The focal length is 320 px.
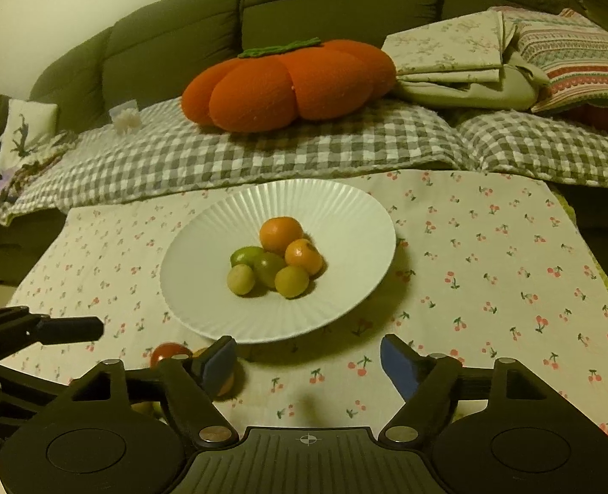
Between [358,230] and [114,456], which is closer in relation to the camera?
[114,456]

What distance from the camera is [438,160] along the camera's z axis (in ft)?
1.166

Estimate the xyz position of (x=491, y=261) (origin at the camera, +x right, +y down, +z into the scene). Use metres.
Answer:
(0.176, 0.012, 0.262)

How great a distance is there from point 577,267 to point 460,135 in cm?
33.1

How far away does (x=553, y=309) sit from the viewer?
20.5cm

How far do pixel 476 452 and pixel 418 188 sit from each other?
34.5 centimetres

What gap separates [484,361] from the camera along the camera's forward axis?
0.628 ft

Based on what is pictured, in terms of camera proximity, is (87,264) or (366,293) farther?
(87,264)

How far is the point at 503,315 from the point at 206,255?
276 mm

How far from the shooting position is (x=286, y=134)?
1.454ft

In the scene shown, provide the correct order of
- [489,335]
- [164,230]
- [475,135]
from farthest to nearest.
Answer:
[475,135] → [164,230] → [489,335]

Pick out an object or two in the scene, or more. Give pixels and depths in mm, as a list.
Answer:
- white ribbed plate (352,209): 306 mm

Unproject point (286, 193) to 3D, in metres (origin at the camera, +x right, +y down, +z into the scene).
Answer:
(-0.019, -0.059, 0.347)

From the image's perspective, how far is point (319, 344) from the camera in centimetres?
23.0

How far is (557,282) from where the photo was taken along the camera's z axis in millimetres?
221

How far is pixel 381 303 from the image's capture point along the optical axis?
9.91 inches

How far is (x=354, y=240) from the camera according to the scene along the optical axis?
283 mm

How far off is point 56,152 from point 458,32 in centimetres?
116.2
